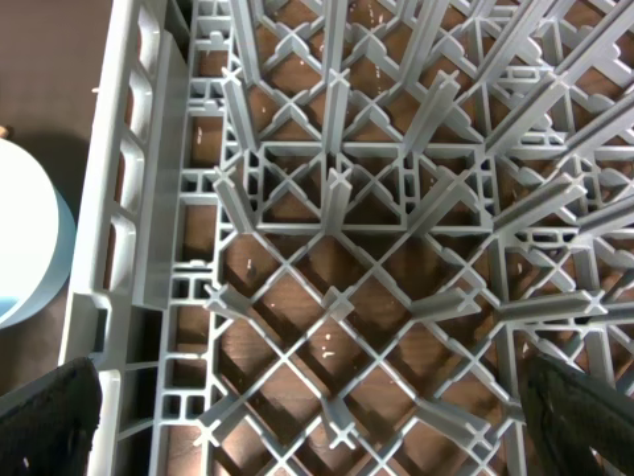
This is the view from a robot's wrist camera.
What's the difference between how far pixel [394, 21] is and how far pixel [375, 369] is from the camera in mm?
45 millimetres.

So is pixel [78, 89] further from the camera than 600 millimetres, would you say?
Nope.

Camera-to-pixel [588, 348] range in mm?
257 millimetres.

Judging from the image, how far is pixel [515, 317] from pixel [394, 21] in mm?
216 millimetres.

